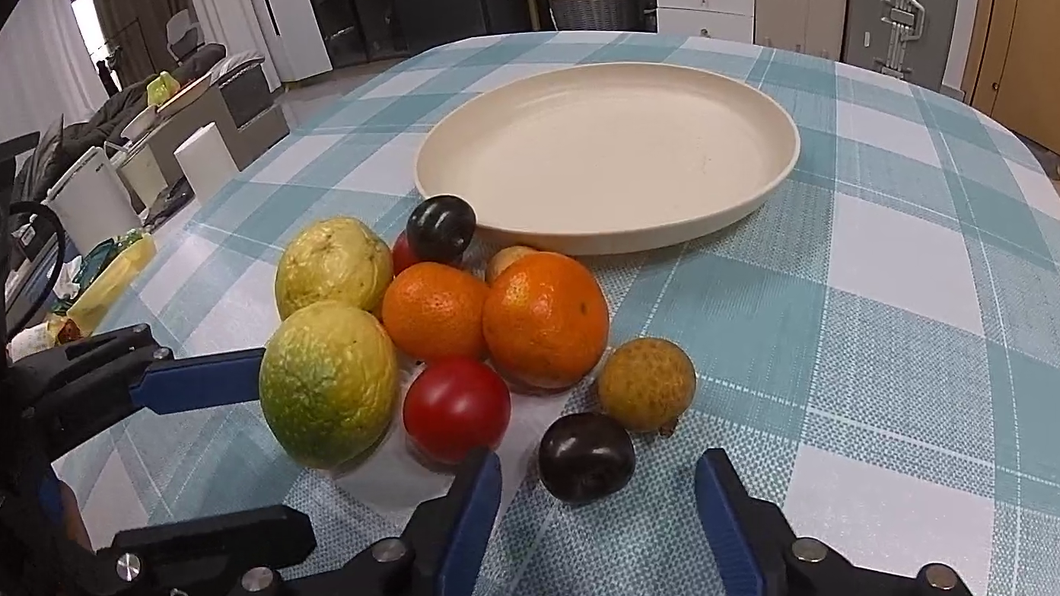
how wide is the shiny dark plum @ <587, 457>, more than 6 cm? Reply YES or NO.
NO.
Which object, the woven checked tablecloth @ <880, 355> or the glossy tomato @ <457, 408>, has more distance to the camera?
woven checked tablecloth
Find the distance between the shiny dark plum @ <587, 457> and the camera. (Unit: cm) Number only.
12.1
